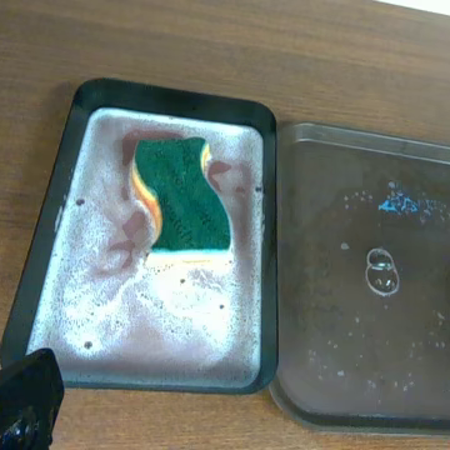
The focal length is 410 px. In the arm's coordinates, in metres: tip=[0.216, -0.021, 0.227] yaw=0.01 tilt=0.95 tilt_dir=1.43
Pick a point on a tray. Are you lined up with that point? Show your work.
Tray: at (51, 213)
Spot straight below the gripper: (196, 415)
Offset right in the picture ≈ -0.131 m
Offset up in the picture ≈ 0.147 m
Picture right, in the arm's axes = (cos(yaw), sin(yaw)) = (cos(0.01), sin(0.01)) = (1.000, 0.010)
Picture up, in the arm's axes = (-sin(yaw), cos(yaw)) = (-0.010, 1.000)
Move = offset right · picture right + offset up · picture up = -0.131 · (1.000, 0.010) + 0.147 · (-0.010, 1.000) = (-0.132, 0.146) m
New position = tip + move = (0.216, -0.021) + (-0.132, 0.146) = (0.084, 0.125) m
Length of the move = √((-0.132)² + 0.146²) = 0.197 m
Lined up (within 0.02 m)? 0.197 ≥ 0.02, so no
